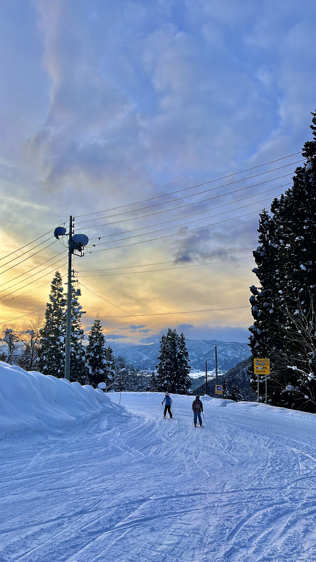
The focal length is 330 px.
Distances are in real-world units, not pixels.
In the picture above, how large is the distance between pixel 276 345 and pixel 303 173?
46.1ft

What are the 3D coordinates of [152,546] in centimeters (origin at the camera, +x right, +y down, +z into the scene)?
(-6, 305, 378)

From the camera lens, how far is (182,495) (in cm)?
555

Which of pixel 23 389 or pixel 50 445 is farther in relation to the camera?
pixel 23 389

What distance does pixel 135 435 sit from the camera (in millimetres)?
11766

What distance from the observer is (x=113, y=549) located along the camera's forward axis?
369 centimetres

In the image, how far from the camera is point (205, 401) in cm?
2961

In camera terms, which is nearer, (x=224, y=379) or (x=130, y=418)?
(x=130, y=418)

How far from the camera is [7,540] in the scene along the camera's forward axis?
12.7ft

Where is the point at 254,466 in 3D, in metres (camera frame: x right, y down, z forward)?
(2.22, 4.28, 7.56)

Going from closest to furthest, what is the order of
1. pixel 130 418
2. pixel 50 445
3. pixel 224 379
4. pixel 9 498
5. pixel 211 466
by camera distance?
pixel 9 498, pixel 211 466, pixel 50 445, pixel 130 418, pixel 224 379

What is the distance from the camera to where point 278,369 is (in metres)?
25.5

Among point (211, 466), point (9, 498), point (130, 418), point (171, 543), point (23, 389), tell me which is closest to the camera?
point (171, 543)

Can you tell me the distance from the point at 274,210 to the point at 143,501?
33.3 metres

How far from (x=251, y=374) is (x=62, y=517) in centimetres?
2909

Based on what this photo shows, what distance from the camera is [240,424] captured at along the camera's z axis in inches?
588

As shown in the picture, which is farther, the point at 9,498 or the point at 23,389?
the point at 23,389

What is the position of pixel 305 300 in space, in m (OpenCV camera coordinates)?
(9.81, 1.32, 21.81)

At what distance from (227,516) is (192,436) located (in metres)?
7.40

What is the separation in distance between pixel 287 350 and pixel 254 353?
6.54 m

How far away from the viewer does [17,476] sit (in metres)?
6.52

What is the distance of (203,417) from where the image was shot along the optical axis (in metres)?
16.0

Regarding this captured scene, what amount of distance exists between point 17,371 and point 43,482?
253 inches
